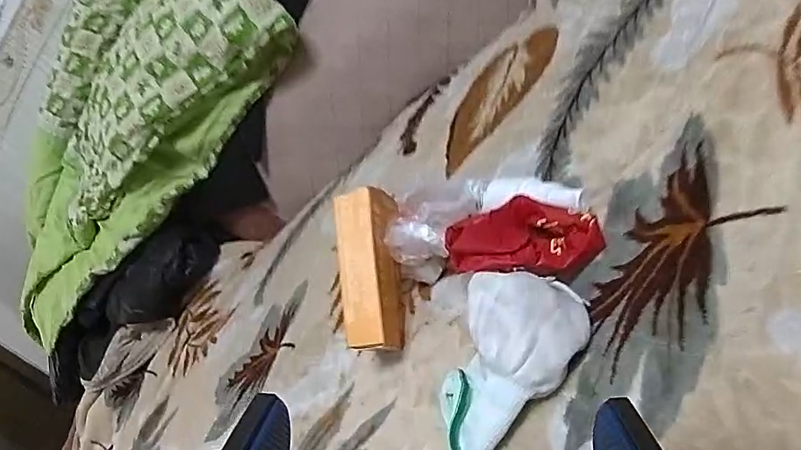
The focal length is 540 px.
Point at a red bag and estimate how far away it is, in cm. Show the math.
Pixel: (528, 235)
Edge pixels: (446, 231), (603, 239)
Span in pixels = sqrt((603 - 446)^2 + (239 - 231)^2) = 157 px
Physical span ≈ 9.1 cm
Distance = focal length * physical span / span in pixels = 540 * 9.1 / 157 = 31.3 cm
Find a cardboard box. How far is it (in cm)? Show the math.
Pixel: (372, 306)
Edge pixels: (363, 187), (373, 347)
Span in pixels = sqrt((373 - 363)^2 + (347 - 187)^2) = 160 px
Physical span ≈ 10.2 cm
Distance = focal length * physical span / span in pixels = 540 * 10.2 / 160 = 34.4 cm
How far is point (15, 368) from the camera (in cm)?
105.0
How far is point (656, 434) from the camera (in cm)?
20.2
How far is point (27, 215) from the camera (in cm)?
79.3
